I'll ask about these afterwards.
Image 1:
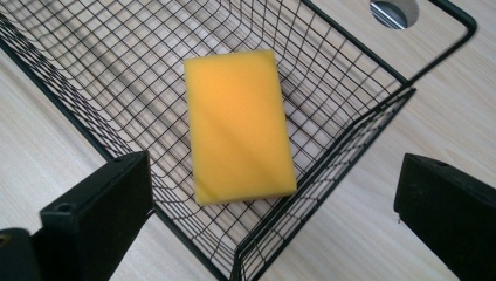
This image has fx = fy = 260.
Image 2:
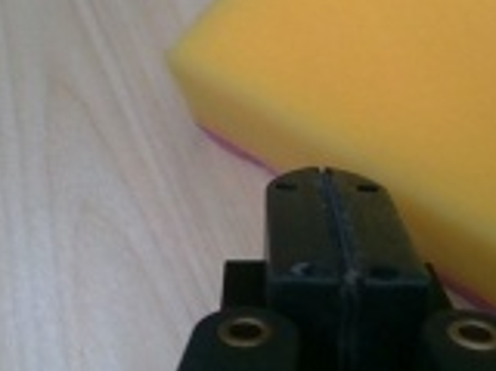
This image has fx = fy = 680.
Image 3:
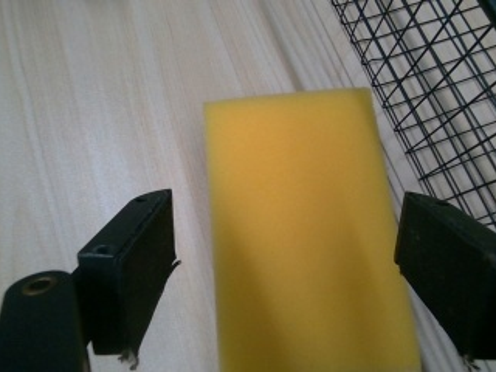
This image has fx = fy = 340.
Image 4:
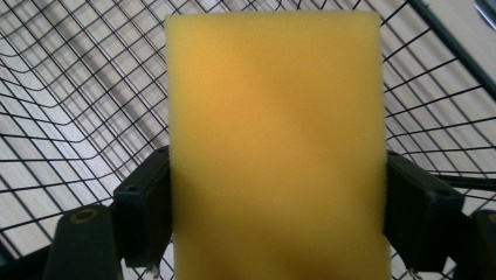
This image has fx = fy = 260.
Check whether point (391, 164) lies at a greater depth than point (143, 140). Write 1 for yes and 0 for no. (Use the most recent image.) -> 0
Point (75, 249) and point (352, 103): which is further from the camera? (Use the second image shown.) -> point (75, 249)
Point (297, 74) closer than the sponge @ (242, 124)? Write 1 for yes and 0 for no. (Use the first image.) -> 0
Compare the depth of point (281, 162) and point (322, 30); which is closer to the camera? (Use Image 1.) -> point (281, 162)
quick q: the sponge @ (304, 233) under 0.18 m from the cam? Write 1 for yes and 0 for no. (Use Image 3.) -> 1
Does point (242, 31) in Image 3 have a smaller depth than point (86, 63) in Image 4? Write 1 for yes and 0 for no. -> 0
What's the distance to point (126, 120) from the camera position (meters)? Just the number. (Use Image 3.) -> 0.170
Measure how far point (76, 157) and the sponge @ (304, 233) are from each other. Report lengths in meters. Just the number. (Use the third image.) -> 0.116
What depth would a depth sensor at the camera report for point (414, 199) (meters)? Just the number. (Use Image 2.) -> 0.115
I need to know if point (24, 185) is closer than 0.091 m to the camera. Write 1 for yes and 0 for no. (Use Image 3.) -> 0
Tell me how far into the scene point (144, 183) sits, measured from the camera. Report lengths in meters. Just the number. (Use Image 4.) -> 0.068
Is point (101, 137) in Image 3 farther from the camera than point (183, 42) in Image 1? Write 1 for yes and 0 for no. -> 0
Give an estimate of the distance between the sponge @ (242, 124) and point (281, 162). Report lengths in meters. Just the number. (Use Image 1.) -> 0.038
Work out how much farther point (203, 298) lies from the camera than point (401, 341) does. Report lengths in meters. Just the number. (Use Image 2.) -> 0.067
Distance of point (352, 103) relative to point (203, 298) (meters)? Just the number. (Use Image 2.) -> 0.051
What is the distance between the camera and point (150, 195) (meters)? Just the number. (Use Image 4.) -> 0.066
